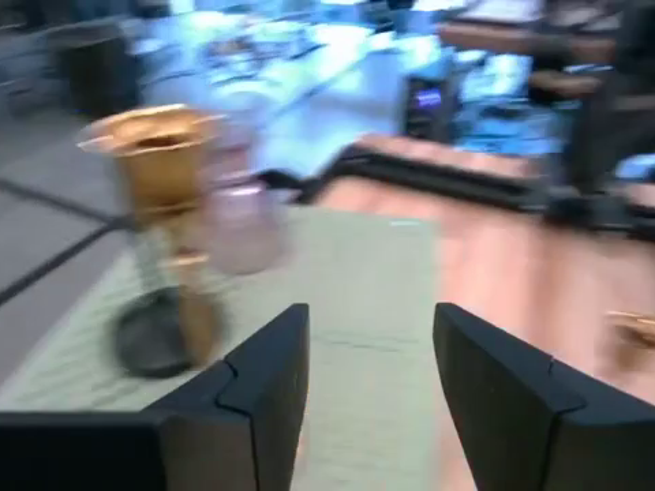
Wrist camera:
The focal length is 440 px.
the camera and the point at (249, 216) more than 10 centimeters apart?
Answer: Yes
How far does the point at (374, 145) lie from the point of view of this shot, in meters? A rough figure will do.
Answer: 0.85 meters
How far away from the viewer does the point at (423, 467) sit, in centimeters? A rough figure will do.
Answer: 21 centimeters
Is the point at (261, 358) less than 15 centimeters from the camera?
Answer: Yes
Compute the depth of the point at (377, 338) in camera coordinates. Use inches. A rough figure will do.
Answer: 11 inches
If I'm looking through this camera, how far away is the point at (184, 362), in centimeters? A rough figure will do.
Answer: 26 centimeters
